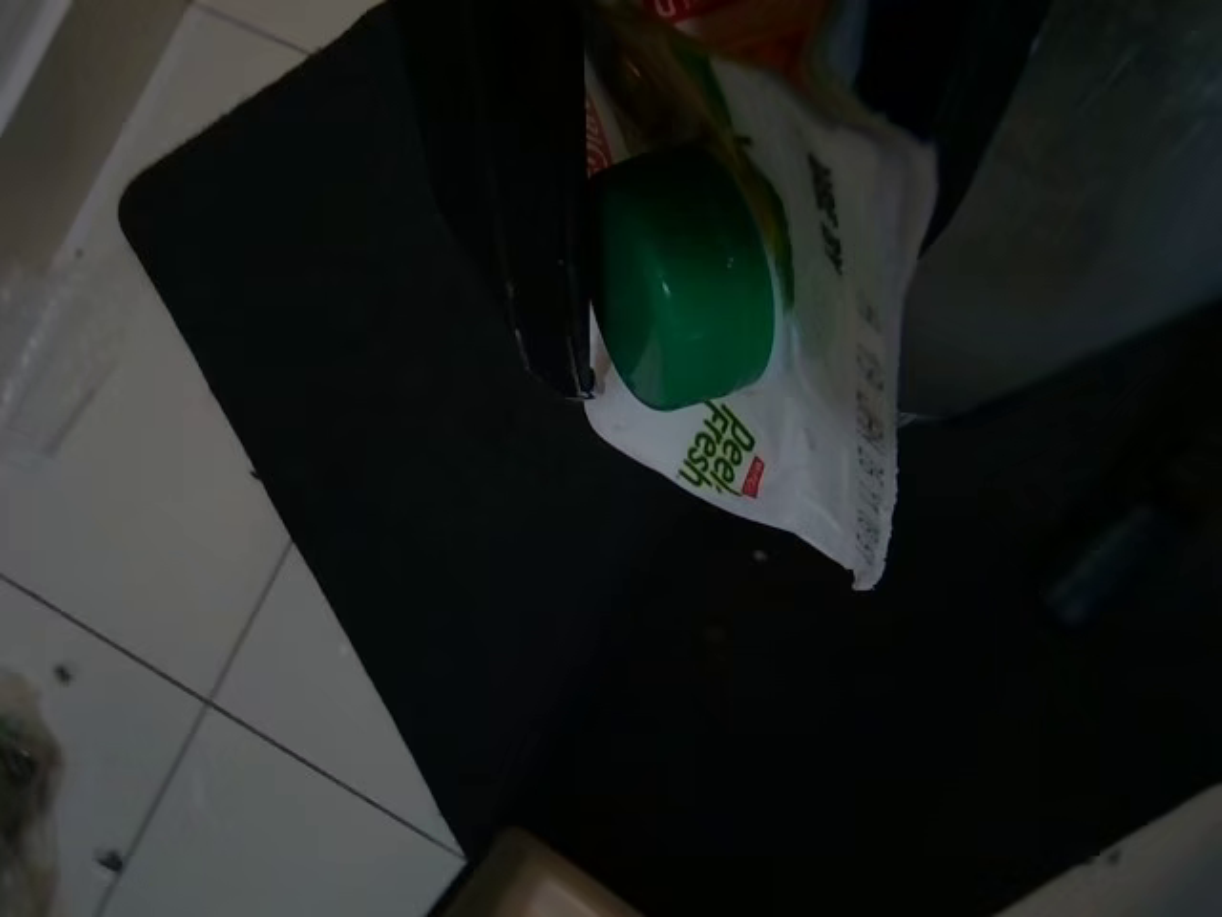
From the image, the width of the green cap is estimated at 0.020 m.
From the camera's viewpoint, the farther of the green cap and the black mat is the black mat.
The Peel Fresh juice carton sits 0.083 m from the camera.
